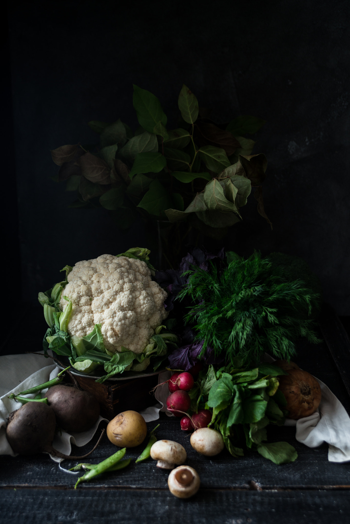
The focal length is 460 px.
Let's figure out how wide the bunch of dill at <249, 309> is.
Approximately 20.4 cm.
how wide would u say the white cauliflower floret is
Around 16.6 cm, I'd say.
